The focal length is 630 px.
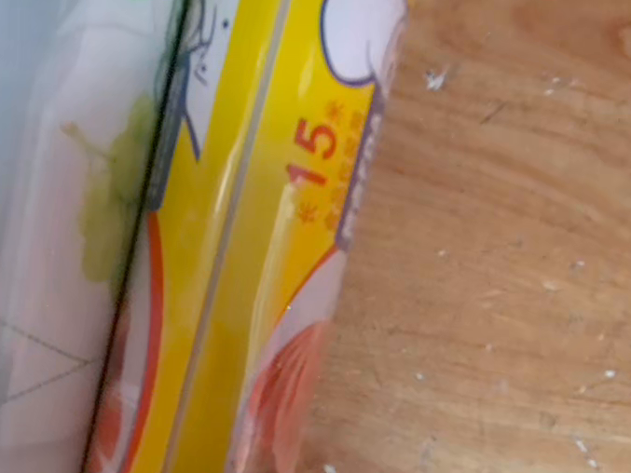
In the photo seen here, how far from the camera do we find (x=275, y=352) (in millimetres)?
107

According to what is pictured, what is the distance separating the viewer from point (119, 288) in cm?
11.3

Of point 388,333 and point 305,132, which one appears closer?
point 305,132

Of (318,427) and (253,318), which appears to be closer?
(253,318)

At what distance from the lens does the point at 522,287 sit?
0.154 m

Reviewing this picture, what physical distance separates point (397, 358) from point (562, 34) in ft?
0.246

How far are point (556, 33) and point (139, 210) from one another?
101mm

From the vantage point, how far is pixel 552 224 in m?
0.156

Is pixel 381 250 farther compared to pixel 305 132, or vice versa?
pixel 381 250

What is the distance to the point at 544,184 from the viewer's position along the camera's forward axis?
15.6cm

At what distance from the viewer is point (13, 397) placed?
93 millimetres

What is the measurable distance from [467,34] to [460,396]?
0.075 metres

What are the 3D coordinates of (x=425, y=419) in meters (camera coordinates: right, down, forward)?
(0.024, 0.040, 0.148)

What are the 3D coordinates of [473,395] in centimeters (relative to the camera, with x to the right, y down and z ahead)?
(3.5, 3.5, 15.0)

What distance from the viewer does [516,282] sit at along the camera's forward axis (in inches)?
6.05

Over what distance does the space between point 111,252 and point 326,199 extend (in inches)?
1.51

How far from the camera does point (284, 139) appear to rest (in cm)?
10.8

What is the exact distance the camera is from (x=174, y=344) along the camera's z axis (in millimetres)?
103

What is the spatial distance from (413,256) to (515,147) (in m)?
0.031

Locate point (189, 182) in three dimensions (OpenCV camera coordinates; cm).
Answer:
(-2.2, -0.8, 10.8)
